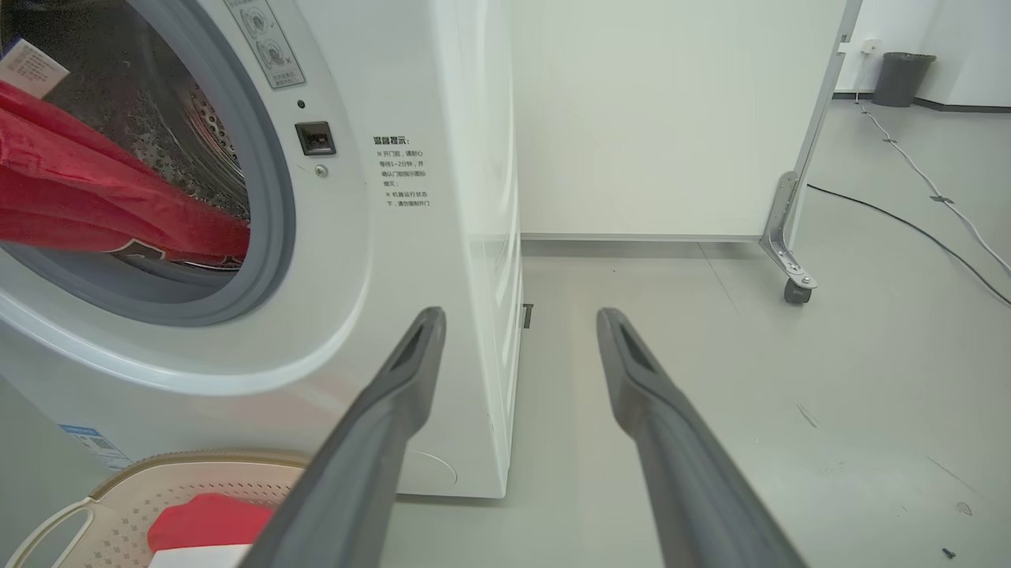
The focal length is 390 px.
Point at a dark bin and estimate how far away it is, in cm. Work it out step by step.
Location: (903, 65)
Edge pixels: (880, 73), (921, 84)
Apparent size = √((921 - 880)² + (84 - 73)²) = 42 px
Actual size ≈ 23.3 cm
Depth = focal length × actual size / apparent size = 390 × 23.3 / 42 = 216.4 cm
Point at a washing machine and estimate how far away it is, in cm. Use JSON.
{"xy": [313, 109], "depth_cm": 23.1}
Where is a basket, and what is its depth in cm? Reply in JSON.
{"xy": [170, 478], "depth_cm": 41.6}
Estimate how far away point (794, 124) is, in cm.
72.5
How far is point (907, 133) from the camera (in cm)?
173.9
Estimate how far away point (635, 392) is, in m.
0.078
